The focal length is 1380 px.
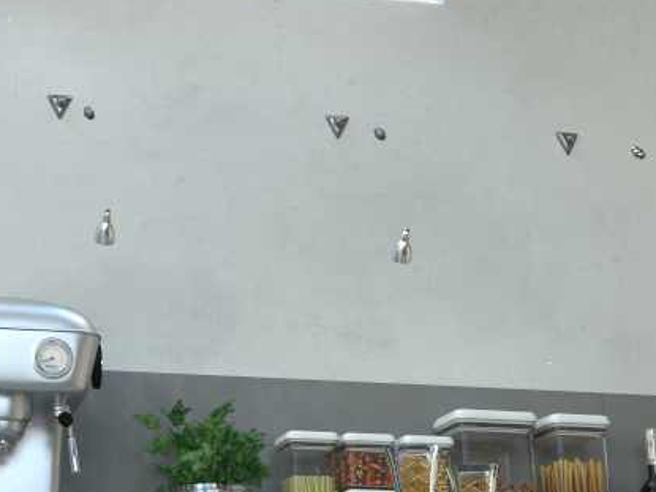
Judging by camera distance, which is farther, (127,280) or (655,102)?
(655,102)

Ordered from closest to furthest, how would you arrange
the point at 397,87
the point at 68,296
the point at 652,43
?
1. the point at 68,296
2. the point at 397,87
3. the point at 652,43

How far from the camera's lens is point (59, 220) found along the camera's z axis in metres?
2.81

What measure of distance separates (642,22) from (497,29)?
0.36 m

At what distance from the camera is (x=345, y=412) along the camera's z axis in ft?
9.42

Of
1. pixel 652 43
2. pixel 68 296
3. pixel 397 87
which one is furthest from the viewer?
pixel 652 43

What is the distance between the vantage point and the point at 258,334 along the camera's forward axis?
9.43 feet

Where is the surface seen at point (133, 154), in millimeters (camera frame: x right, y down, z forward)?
(-402, -194, 2917)

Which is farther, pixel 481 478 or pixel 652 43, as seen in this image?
pixel 652 43

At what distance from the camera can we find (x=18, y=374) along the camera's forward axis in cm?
230

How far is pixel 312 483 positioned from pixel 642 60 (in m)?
1.35

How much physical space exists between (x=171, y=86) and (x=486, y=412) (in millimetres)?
940

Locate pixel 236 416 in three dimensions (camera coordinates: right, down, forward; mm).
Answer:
(-183, 342, 2789)

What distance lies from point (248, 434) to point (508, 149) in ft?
3.28

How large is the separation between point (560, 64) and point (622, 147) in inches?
9.1

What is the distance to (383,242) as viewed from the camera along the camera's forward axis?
9.96 ft

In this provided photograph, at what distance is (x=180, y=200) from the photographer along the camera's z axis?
292 cm

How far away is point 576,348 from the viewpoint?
310cm

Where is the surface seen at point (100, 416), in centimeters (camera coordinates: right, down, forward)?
(-45, 33, 270)

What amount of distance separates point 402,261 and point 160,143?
0.60 meters

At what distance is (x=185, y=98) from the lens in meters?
3.00

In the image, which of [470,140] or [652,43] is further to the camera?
[652,43]

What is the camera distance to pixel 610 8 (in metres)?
3.40
